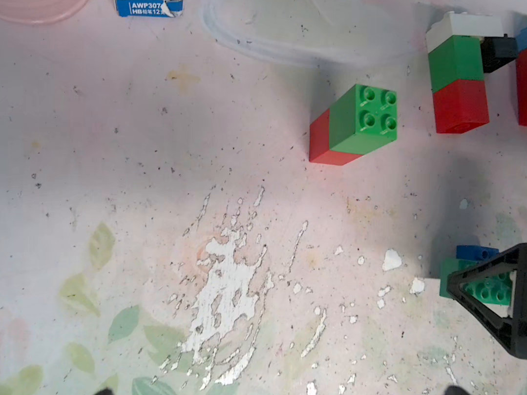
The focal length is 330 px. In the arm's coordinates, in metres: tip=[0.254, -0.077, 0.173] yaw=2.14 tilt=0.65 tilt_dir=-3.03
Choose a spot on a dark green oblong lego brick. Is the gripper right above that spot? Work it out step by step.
Dark green oblong lego brick: at (362, 119)
Where the gripper would land: (209, 300)
Gap right in the picture ~ 0.084 m
Gap up in the picture ~ 0.113 m
Picture right, in the arm's axes = (cos(yaw), sin(yaw)) = (cos(2.14), sin(2.14)) = (-0.539, 0.842)
Picture up, in the arm's axes = (-sin(yaw), cos(yaw)) = (-0.842, -0.539)
Move = gap right * picture right + gap up * picture up = 0.084 * (-0.539, 0.842) + 0.113 * (-0.842, -0.539) = (-0.140, 0.010) m
Goal = tip + move = (0.254, -0.077) + (-0.140, 0.010) = (0.114, -0.067) m
Length of the move = sqrt((-0.140)**2 + 0.010**2) = 0.140 m
Lined up (within 0.02 m)? 0.140 >= 0.02, so no
